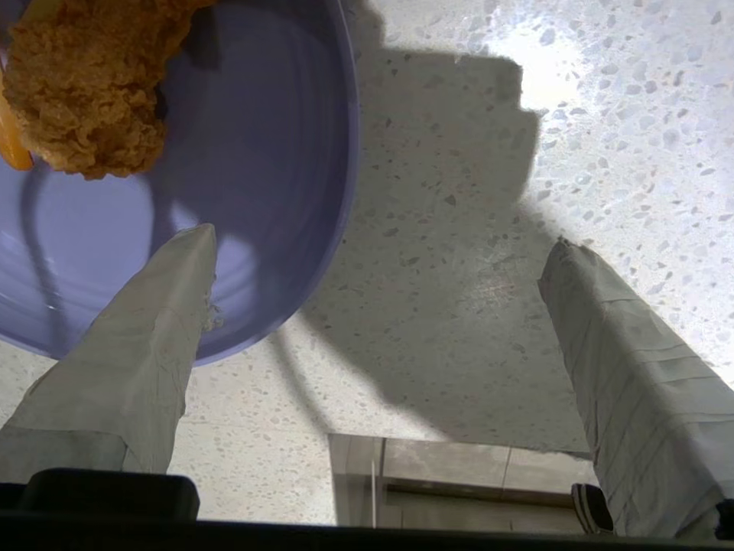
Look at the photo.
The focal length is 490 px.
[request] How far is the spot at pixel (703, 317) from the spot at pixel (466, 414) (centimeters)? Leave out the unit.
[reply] 10.0
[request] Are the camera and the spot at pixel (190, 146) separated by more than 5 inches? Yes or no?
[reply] Yes.
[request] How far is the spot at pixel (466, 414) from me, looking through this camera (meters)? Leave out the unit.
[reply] 0.229
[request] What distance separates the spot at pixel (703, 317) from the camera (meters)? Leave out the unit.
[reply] 0.189
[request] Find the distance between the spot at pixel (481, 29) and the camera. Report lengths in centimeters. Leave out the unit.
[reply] 14.4
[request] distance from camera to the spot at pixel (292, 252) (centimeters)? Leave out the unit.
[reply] 17.8
